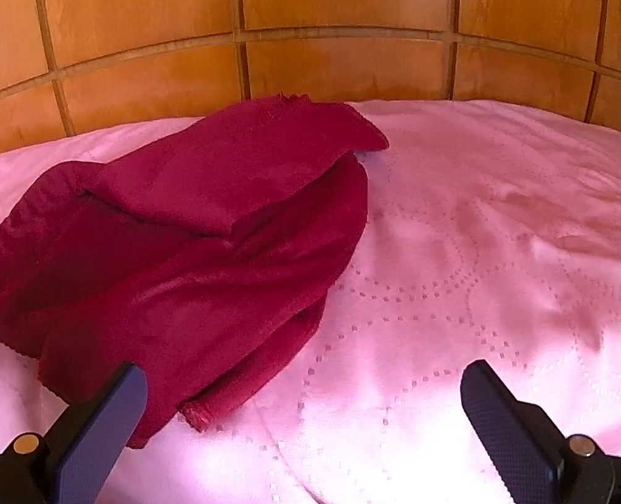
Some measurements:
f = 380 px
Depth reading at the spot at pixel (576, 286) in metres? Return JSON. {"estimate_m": 0.265}
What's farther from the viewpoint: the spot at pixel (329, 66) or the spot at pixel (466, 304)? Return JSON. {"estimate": "spot at pixel (329, 66)"}
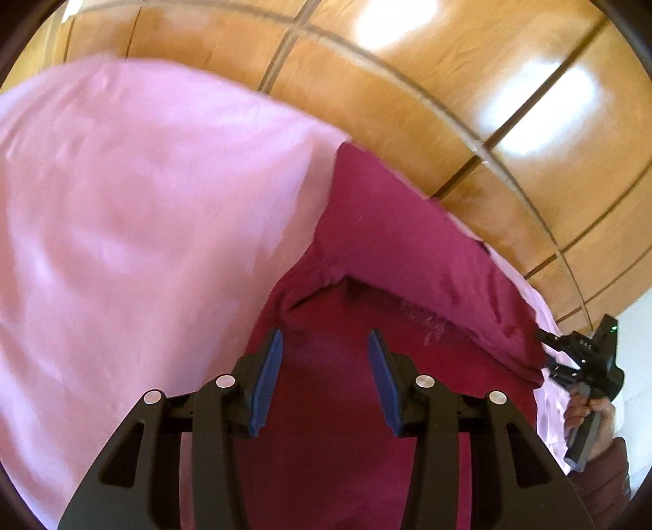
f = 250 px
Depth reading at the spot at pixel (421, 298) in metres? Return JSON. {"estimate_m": 0.189}
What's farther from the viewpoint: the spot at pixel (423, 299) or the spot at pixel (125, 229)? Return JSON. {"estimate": "spot at pixel (423, 299)"}
